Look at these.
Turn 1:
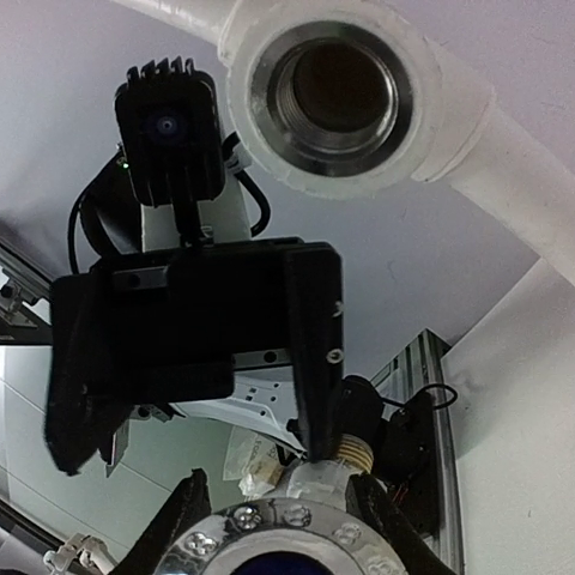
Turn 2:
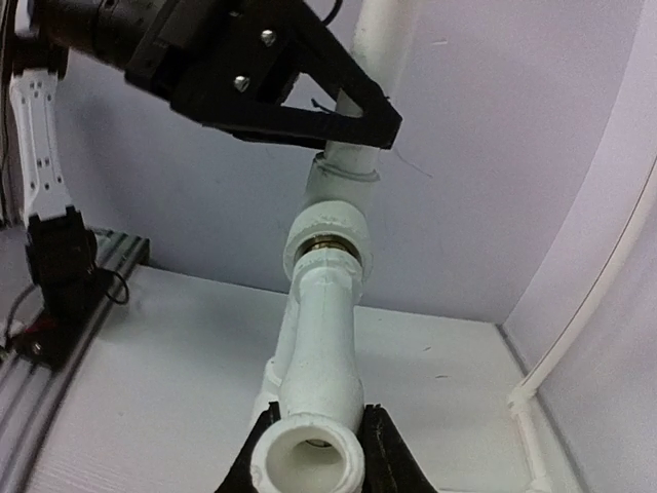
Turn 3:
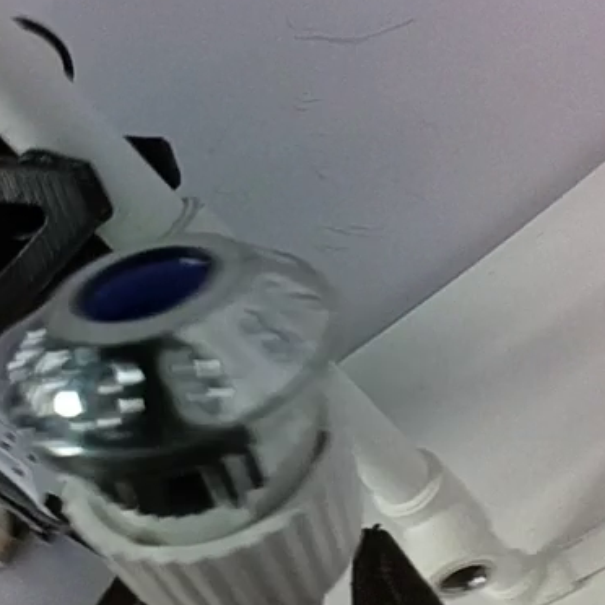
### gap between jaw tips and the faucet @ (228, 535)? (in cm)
4.5 centimeters

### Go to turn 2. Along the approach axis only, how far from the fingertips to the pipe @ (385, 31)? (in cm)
9.9 centimeters

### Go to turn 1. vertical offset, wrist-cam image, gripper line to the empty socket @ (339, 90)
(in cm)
up: 8.9 centimeters

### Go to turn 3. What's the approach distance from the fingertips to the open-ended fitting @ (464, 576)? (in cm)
6.9 centimeters

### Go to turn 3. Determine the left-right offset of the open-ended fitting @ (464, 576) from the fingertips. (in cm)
right: 8.5 centimeters

